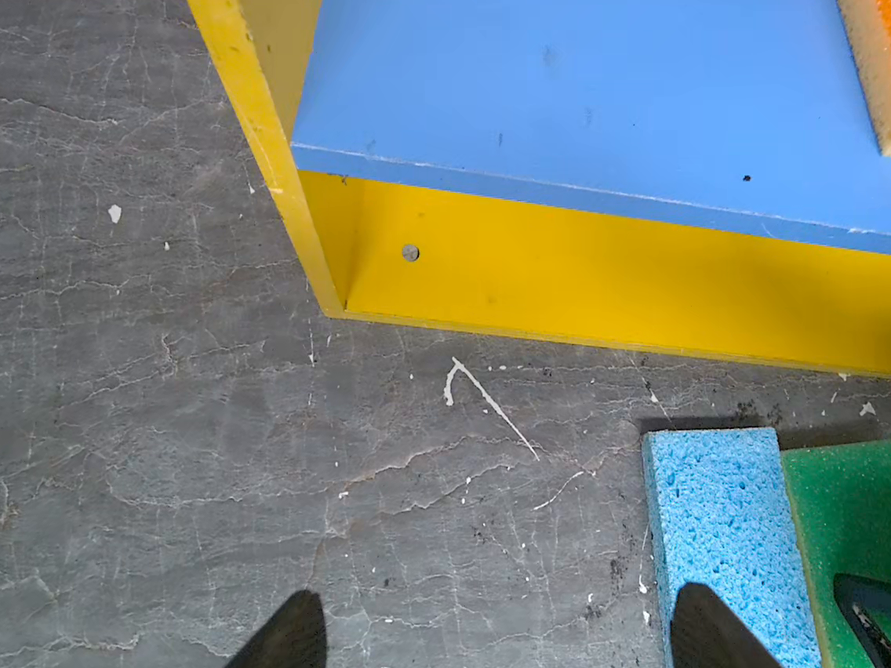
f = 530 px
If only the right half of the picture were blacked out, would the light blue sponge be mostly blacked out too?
yes

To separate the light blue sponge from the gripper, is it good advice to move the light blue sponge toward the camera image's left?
no

